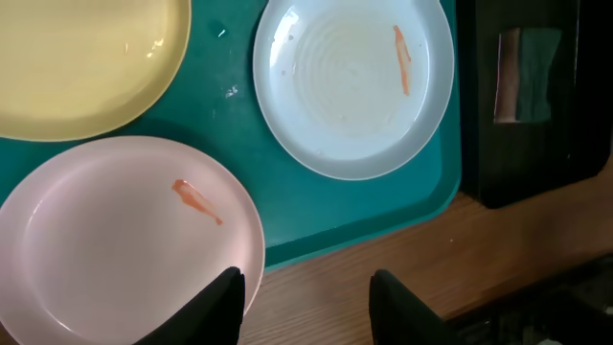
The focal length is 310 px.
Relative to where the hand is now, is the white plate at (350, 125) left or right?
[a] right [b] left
a
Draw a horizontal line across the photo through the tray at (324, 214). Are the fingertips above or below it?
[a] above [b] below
b
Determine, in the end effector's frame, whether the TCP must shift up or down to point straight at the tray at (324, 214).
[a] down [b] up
a
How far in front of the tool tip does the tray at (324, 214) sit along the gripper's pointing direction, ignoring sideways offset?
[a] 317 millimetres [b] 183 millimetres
b
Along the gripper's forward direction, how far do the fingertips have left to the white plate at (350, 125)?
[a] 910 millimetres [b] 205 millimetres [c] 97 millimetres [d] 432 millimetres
b
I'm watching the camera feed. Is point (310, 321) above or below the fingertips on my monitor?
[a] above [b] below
b
